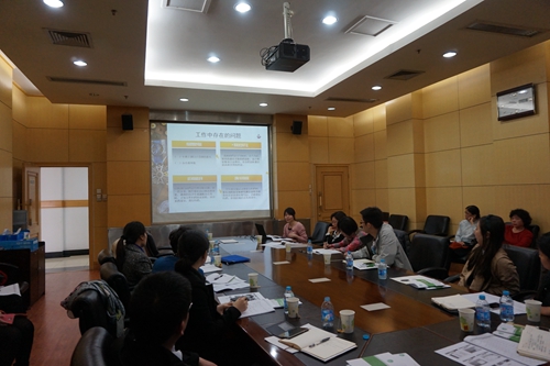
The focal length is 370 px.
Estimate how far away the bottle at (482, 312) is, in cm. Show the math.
Edge pixels: (482, 294), (483, 329)
Actual size ≈ 18.3 cm
Size in pixels = √((483 - 482)² + (329 - 294)²) = 35 px
Depth = focal length × actual size / size in pixels = 370 × 18.3 / 35 = 193.5 cm
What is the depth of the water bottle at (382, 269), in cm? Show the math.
Edge pixels: (382, 258), (382, 279)
Actual size ≈ 17.1 cm
Size in pixels = 279 - 258 = 21 px
Depth = focal length × actual size / size in pixels = 370 × 17.1 / 21 = 301.3 cm
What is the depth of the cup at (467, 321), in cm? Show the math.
Edge pixels: (466, 308), (466, 332)
Actual size ≈ 12.1 cm
Size in pixels = 332 - 308 = 24 px
Depth = focal length × actual size / size in pixels = 370 × 12.1 / 24 = 186.5 cm
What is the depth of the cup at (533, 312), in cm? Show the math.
Edge pixels: (533, 299), (533, 322)
Actual size ≈ 12.3 cm
Size in pixels = 322 - 299 = 23 px
Depth = focal length × actual size / size in pixels = 370 × 12.3 / 23 = 197.9 cm
